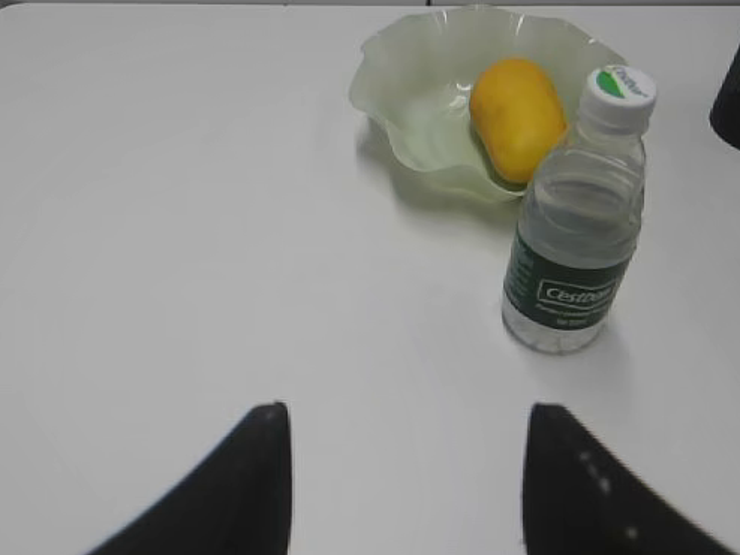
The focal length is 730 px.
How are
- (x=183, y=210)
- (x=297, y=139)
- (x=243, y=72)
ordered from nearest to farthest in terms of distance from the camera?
(x=183, y=210), (x=297, y=139), (x=243, y=72)

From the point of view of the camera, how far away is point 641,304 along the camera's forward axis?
0.456 metres

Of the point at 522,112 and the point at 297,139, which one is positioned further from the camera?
the point at 297,139

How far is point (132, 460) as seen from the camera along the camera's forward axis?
1.240 feet

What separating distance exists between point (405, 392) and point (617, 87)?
19.4cm

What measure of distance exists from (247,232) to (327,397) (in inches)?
5.40

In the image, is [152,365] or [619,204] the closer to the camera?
[619,204]

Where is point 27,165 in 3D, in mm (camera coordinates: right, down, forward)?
(-238, -78, 522)

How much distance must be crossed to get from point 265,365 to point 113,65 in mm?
330

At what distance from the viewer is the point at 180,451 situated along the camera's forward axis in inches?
15.02

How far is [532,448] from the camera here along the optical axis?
10.9cm

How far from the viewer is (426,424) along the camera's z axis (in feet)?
1.299

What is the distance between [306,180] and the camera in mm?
522

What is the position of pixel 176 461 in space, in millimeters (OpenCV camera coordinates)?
(-98, 93, 378)

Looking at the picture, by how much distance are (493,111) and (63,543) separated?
0.370 metres

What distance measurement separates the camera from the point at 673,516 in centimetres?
8.5

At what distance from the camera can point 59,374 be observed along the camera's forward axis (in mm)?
410
